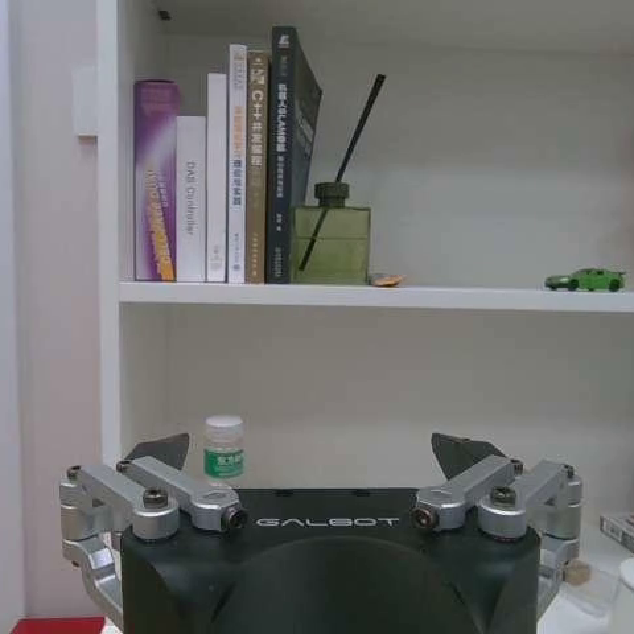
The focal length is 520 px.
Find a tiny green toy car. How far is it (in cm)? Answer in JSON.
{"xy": [585, 279], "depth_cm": 55.7}
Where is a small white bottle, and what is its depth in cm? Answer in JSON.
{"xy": [222, 447], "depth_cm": 52.9}
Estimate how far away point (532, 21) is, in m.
0.625
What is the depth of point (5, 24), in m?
0.681
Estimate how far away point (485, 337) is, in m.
0.745
